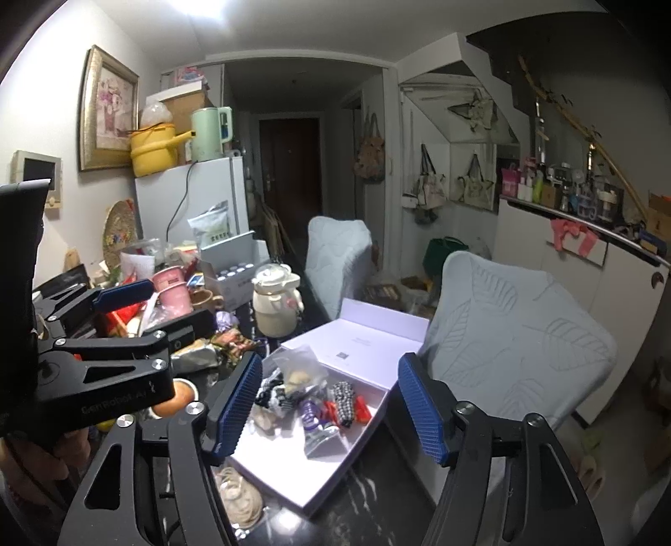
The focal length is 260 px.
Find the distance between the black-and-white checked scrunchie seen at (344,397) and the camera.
365 millimeters
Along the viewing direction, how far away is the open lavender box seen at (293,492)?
266 millimeters
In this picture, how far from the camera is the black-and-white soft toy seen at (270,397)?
358 millimeters
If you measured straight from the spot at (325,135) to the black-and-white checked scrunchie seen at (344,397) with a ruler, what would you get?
3921 millimeters
